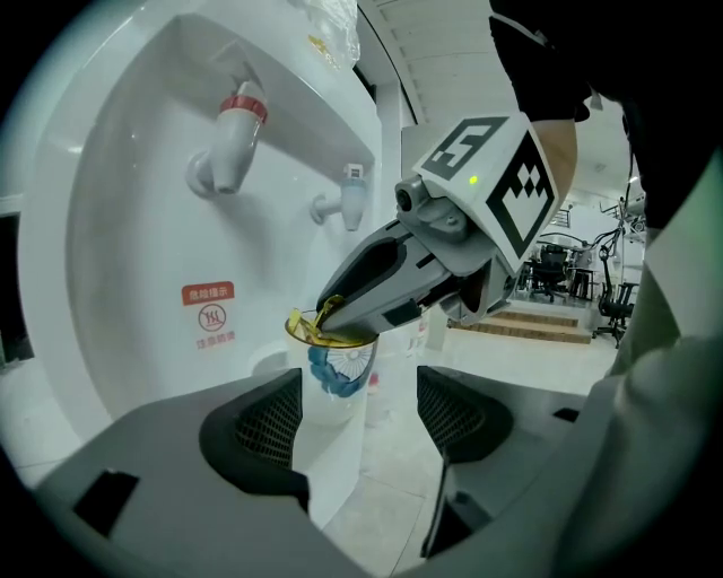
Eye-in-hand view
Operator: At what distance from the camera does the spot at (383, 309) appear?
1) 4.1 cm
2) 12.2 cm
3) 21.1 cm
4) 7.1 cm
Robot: 2)
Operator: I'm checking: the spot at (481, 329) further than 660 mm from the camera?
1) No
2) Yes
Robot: 2)
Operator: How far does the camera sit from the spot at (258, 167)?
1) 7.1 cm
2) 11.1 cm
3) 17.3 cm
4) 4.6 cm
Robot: 2)
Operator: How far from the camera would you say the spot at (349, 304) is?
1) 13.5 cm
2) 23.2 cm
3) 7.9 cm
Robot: 1)
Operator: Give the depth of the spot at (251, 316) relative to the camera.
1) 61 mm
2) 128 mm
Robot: 2)
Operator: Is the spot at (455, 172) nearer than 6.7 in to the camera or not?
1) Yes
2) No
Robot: 1)
